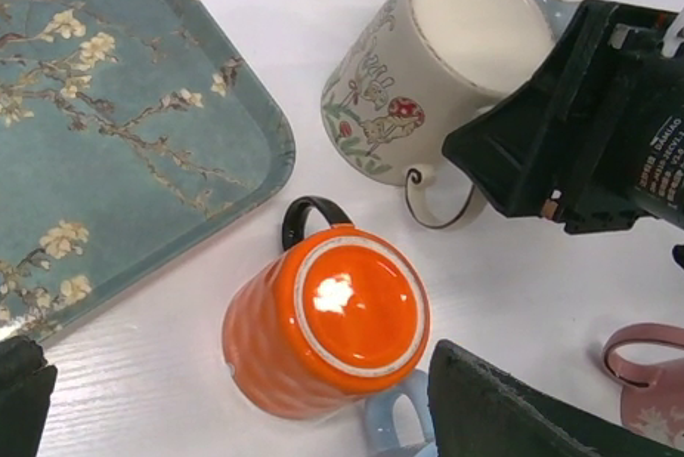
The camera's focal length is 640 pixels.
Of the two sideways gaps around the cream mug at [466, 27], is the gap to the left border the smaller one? no
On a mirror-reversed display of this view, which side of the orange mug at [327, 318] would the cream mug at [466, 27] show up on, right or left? left
